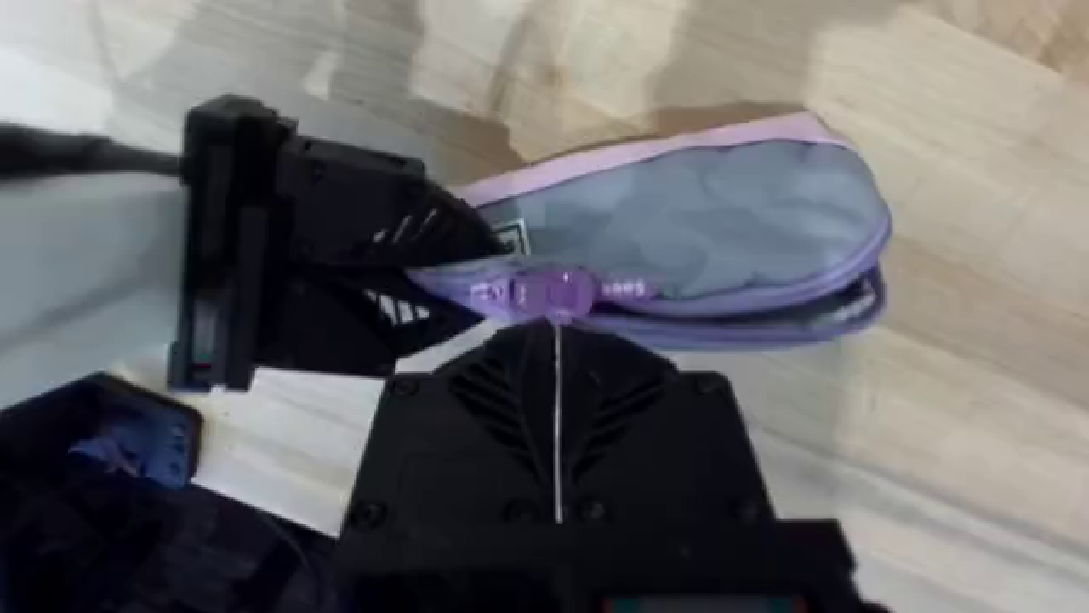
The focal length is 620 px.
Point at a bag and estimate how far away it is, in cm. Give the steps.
Position in the image: (698, 239)
Endpoints: (434, 292), (888, 213)
Apparent span = sqrt((888 - 434)**2 + (292 - 213)**2) = 461 px
Physical span ~ 18.0 cm
Depth = focal length * physical span / apparent span = 620 * 18.0 / 461 = 24.2 cm
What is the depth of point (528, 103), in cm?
30.8
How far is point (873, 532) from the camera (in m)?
0.392
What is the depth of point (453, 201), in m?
0.248
